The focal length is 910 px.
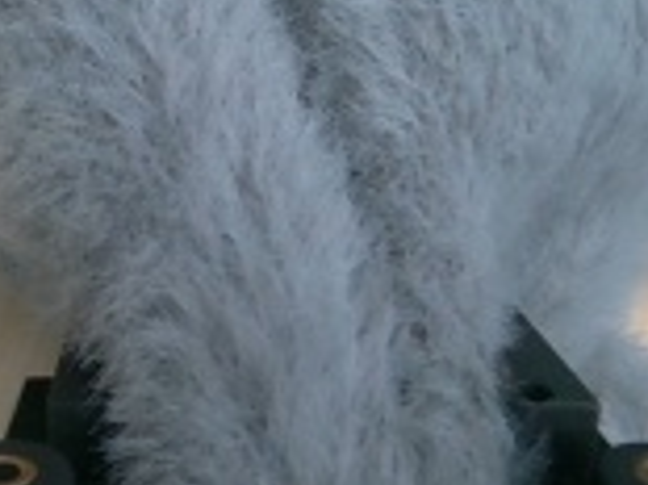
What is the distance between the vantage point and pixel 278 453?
7.6 cm

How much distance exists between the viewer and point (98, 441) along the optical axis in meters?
0.08

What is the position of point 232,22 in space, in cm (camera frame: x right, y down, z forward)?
(-0.9, -2.1, 8.7)

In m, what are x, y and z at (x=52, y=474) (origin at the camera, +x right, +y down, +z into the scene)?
(-0.022, 0.019, 0.070)

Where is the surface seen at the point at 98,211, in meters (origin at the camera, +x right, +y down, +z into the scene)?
(-0.021, -0.003, 0.082)

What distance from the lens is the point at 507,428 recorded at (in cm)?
8.2

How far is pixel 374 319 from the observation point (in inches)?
3.20

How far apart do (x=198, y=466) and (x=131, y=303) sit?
0.051 feet

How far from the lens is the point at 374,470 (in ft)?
0.25

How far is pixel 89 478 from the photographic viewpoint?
0.250 ft

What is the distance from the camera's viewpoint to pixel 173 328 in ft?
0.26

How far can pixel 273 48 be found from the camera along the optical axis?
3.41 inches

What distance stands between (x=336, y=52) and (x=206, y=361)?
3.2cm

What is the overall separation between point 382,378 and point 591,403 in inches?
0.76

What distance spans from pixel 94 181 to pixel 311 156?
0.02m

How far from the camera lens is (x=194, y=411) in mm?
76

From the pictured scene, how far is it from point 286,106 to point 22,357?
5.6 centimetres
